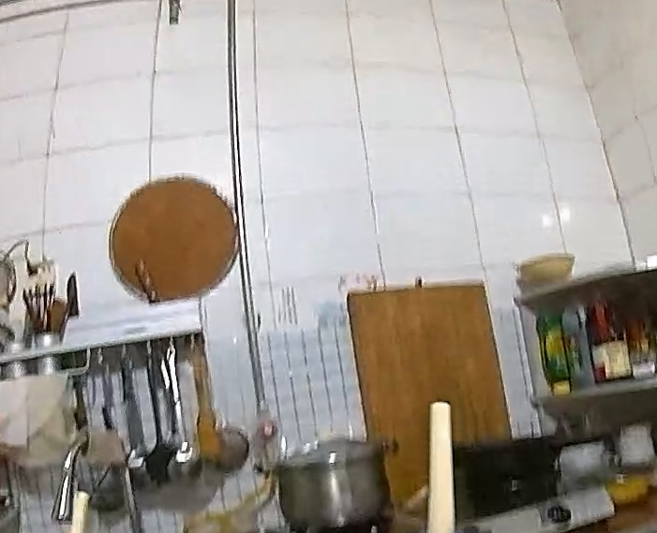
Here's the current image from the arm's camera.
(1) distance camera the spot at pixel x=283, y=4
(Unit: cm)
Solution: Maybe 192.0 centimetres.
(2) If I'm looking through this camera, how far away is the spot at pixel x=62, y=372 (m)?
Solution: It's 1.335 metres away.
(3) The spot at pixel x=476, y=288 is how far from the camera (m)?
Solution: I'd say 1.707 metres.
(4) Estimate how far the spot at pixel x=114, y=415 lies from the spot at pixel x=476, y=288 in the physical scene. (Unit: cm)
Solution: Just about 109.8 centimetres.
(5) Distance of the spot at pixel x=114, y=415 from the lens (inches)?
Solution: Looks like 55.1 inches.
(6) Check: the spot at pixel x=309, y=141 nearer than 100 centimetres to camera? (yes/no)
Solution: no
